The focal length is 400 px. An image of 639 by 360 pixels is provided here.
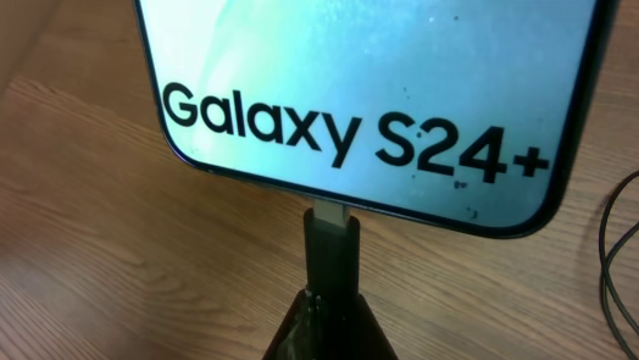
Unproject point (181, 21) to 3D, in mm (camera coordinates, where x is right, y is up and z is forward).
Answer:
(-24, 27, 68)

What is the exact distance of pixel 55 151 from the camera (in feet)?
2.13

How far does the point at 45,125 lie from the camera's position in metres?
0.68

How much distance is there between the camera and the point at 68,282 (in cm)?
56.7

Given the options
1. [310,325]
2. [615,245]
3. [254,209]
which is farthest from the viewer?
[254,209]

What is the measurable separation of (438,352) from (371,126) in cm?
38.5

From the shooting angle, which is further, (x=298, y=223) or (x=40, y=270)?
(x=40, y=270)

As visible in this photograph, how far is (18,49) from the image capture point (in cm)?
74.3

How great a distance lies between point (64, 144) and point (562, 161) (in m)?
0.74

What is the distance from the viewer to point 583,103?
48 mm

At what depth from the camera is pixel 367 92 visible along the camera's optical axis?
0.06 metres

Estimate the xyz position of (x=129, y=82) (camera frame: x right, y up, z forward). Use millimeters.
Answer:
(-299, 155, 636)

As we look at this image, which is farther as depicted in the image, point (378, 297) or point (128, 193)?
point (128, 193)

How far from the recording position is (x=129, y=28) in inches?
26.43

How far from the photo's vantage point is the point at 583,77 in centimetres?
4.7

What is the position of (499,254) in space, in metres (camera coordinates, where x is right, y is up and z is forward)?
(0.181, -0.074, 0.388)

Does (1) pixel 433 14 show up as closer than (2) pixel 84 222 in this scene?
Yes

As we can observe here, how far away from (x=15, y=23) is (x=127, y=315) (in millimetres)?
578

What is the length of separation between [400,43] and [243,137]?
0.03m

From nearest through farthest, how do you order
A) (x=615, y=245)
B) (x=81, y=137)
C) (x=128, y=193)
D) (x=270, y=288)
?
(x=615, y=245) < (x=270, y=288) < (x=128, y=193) < (x=81, y=137)

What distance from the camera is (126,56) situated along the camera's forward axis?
655mm

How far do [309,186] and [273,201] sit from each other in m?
0.42

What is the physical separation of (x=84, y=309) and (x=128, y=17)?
0.47 m
